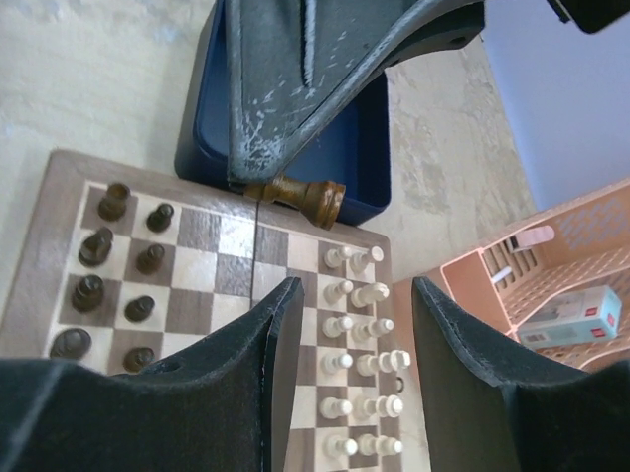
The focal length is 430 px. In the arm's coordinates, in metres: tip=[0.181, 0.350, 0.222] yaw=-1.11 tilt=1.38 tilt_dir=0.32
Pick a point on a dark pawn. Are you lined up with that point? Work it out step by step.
Dark pawn: pixel (71, 343)
Where the gripper would land if it went straight down: (180, 364)
Offset right in the image ≈ -0.071 m
Offset up in the image ≈ -0.001 m
Image right, in the arm's axes = (cos(yaw), sin(yaw)) = (cos(-1.11), sin(-1.11)) = (0.445, -0.896)
Image up, in the arm's axes = (-sin(yaw), cos(yaw)) = (0.896, 0.445)
Move = offset right · image right + offset up · image up = -0.071 · (0.445, -0.896) + (-0.001) · (0.896, 0.445) = (-0.032, 0.063) m
New position = tip + move = (0.181, 0.350) + (-0.032, 0.063) = (0.149, 0.413) m
Length of the move = √((-0.032)² + 0.063²) = 0.071 m
Lined up (within 0.02 m)? 0.071 ≥ 0.02, so no
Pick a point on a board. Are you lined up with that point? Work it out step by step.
Board: pixel (237, 247)
Where the gripper would land if it went straight down: (180, 364)
Offset right in the image ≈ 0.021 m
Offset up in the image ≈ 0.087 m
Image right, in the arm's axes = (cos(yaw), sin(yaw)) = (cos(-1.11), sin(-1.11)) = (0.445, -0.896)
Image up, in the arm's axes = (-sin(yaw), cos(yaw)) = (0.896, 0.445)
Move = offset right · image right + offset up · image up = 0.021 · (0.445, -0.896) + 0.087 · (0.896, 0.445) = (0.087, 0.020) m
New position = tip + move = (0.181, 0.350) + (0.087, 0.020) = (0.268, 0.370) m
Length of the move = √(0.087² + 0.020²) = 0.089 m
Lined up (within 0.02 m)? 0.089 ≥ 0.02, so no
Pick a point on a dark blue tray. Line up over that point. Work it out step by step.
Dark blue tray: pixel (343, 158)
Where the gripper would land if it went straight down: (180, 364)
Offset right in the image ≈ 0.129 m
Offset up in the image ≈ 0.228 m
Image right, in the arm's axes = (cos(yaw), sin(yaw)) = (cos(-1.11), sin(-1.11)) = (0.445, -0.896)
Image up, in the arm's axes = (-sin(yaw), cos(yaw)) = (0.896, 0.445)
Move = offset right · image right + offset up · image up = 0.129 · (0.445, -0.896) + 0.228 · (0.896, 0.445) = (0.262, -0.014) m
New position = tip + move = (0.181, 0.350) + (0.262, -0.014) = (0.443, 0.336) m
Length of the move = √(0.262² + (-0.014)²) = 0.262 m
Lined up before moving (within 0.02 m)? 0.262 ≥ 0.02, so no
